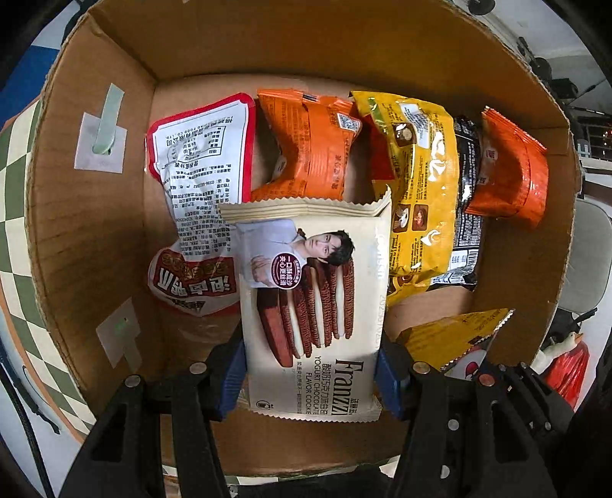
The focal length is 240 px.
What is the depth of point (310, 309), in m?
0.090
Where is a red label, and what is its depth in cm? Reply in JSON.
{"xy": [285, 265], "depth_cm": 8.8}
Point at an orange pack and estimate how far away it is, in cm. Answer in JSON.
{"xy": [315, 130], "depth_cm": 11.1}
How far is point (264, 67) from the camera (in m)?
0.119
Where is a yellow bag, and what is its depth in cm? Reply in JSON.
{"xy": [413, 142], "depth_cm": 11.8}
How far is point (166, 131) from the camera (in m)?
0.122
